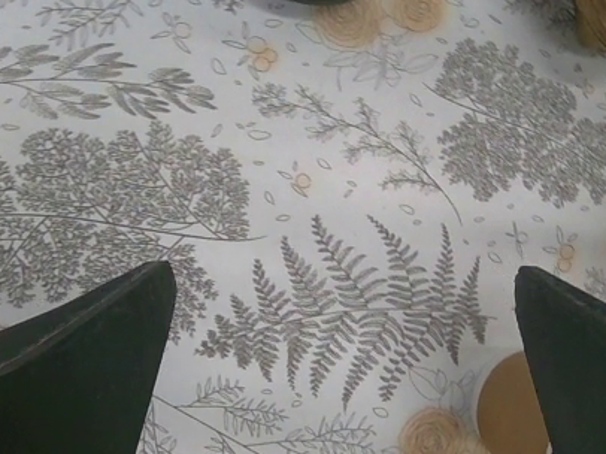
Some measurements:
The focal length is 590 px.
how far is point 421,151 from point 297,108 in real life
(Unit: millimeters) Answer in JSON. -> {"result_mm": 71}
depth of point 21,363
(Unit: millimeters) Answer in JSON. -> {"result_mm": 87}
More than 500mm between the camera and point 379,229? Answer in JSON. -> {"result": false}
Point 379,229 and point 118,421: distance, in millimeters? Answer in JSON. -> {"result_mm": 209}
